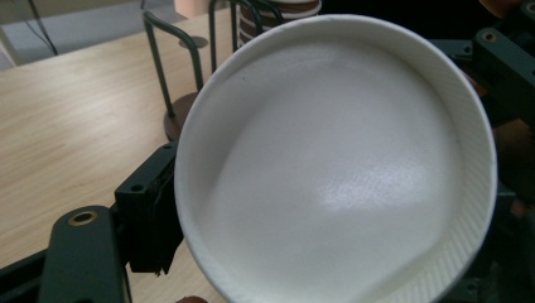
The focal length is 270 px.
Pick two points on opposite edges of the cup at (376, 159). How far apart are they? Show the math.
Actual size: about 8.2 cm
Opposite edges: (176, 159), (495, 159)
Size in pixels = 495 - 176 = 319 px
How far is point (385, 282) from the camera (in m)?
0.071
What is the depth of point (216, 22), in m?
0.529
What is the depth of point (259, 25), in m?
0.245
